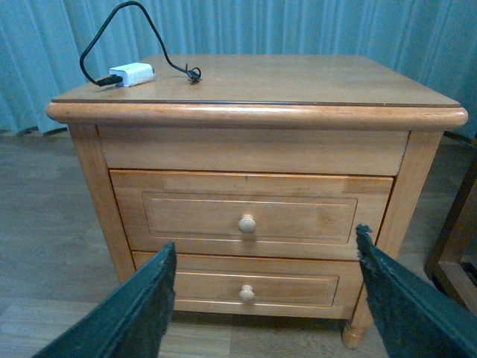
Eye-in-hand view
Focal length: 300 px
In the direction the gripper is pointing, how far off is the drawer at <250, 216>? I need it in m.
0.260 m
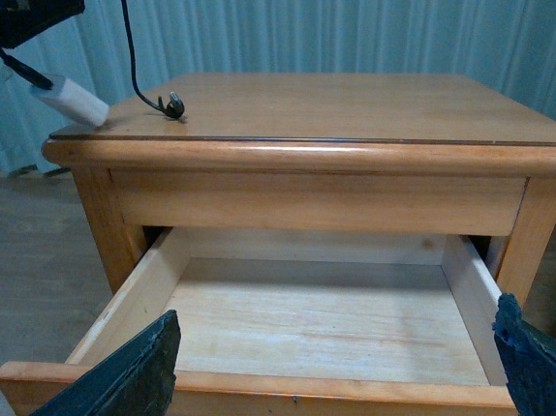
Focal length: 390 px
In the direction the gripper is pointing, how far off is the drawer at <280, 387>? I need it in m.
0.077 m
